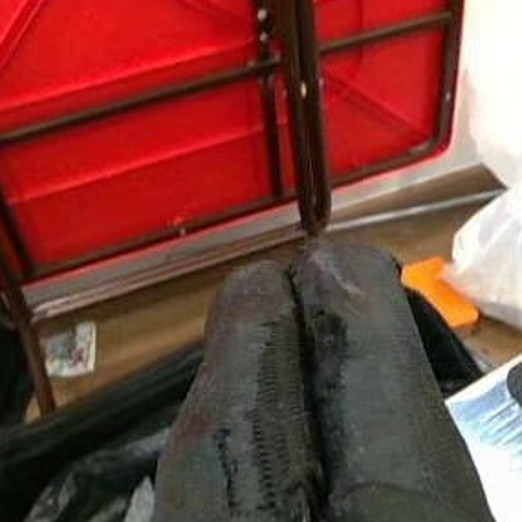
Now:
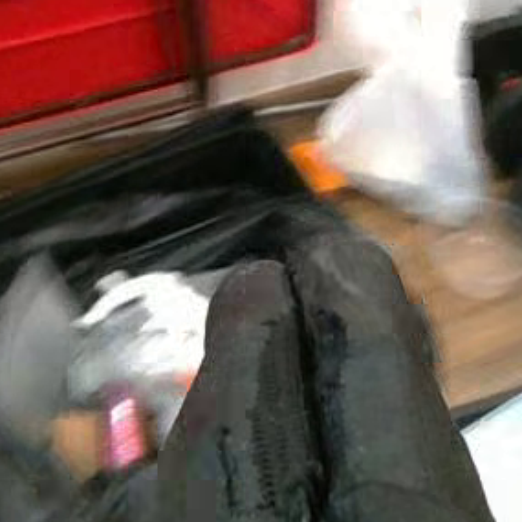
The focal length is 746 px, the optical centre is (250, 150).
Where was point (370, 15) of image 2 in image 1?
[509, 119]
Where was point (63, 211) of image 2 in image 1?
[169, 403]
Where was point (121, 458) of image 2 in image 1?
out of view
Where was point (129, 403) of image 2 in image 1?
out of view
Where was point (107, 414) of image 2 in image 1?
out of view
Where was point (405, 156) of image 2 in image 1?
out of view
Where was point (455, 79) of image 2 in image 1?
out of view
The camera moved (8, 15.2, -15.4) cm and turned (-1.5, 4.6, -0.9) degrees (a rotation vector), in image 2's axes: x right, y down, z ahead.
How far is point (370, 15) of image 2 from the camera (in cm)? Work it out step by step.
Same point in image 1: (509, 119)
Lens distortion: small
Corrected for the turn = (509, 119) rotated by (1.5, -4.6, 0.9) degrees = (444, 104)
Parallax in y = 104 - 15 = 89 px
Pixels from centre = 104 - 150 = -46 px
Depth = (focal length × move down - pixels from centre × move ahead) / parallax = (746 × 15.2 - (-46) × (-15.4)) / 89 = (11339.2 - 708.4) / 89 = 10630.8 / 89 = 119.4 cm
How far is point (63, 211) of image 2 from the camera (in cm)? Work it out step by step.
Same point in image 1: (169, 403)
Lens distortion: small
Corrected for the turn = (169, 403) rotated by (1.5, -4.6, 0.9) degrees = (105, 383)
Parallax in y = 383 - 211 = 172 px
Pixels from centre = 383 - 150 = 233 px
Depth = (focal length × move down - pixels from centre × move ahead) / parallax = (746 × 15.2 - 233 × (-15.4)) / 172 = (11339.2 - (-3588.2)) / 172 = 14927.4 / 172 = 86.8 cm
